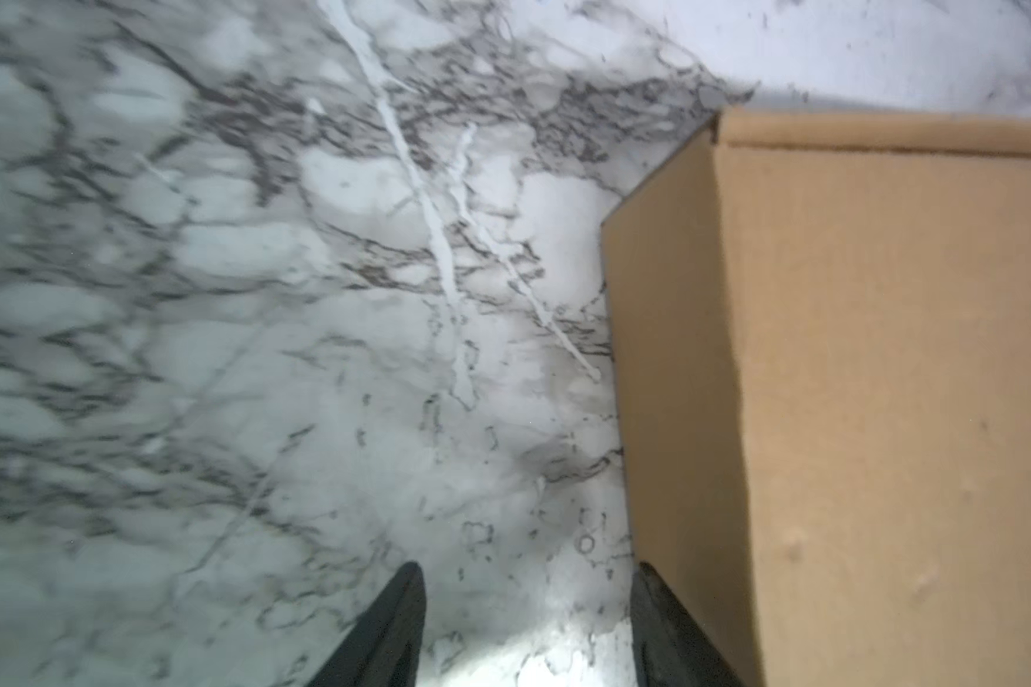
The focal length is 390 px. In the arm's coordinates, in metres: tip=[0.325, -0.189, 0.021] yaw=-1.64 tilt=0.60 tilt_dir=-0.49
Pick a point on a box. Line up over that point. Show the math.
Box: at (860, 366)
Spot straight below the gripper: (504, 561)
Error right in the image ≈ 0.058 m
Error up in the image ≈ 0.049 m
Image right, in the arm's axes = (cos(yaw), sin(yaw)) = (cos(-1.64), sin(-1.64)) = (-0.069, -0.998)
Image up, in the arm's axes = (-sin(yaw), cos(yaw)) = (0.998, -0.069)
Move = error right * image right + error up * image up = 0.058 * (-0.069, -0.998) + 0.049 * (0.998, -0.069) = (0.045, -0.061) m
Target = tip + move = (0.325, -0.189) + (0.045, -0.061) = (0.370, -0.250) m
Length of the move = sqrt(0.045^2 + (-0.061)^2) = 0.076 m
Lined up to begin with (within 0.02 m)? 0.076 >= 0.02, so no
